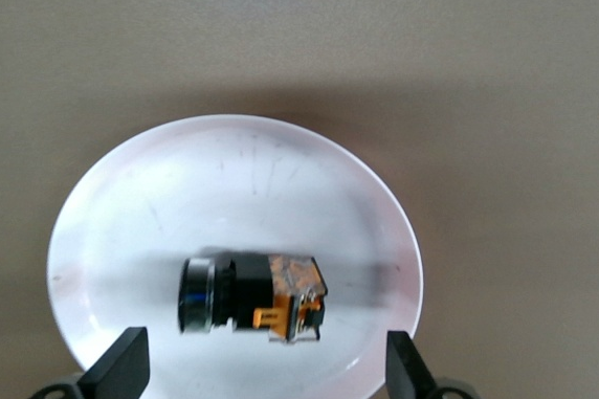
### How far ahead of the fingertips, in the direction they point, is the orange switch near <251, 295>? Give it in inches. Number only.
0.9

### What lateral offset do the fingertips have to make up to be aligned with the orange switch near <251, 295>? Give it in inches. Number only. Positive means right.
-0.4

